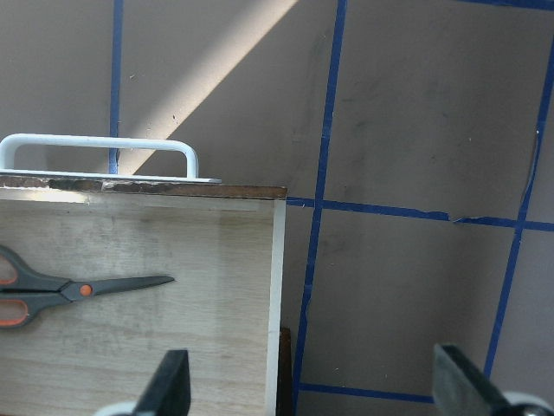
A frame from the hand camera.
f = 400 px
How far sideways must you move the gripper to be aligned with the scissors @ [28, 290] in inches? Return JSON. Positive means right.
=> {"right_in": -9.5}
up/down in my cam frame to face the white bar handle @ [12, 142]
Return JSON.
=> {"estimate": "up"}
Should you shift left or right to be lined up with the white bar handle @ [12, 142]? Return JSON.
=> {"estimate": "left"}
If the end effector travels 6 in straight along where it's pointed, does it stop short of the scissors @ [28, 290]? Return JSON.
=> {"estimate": true}
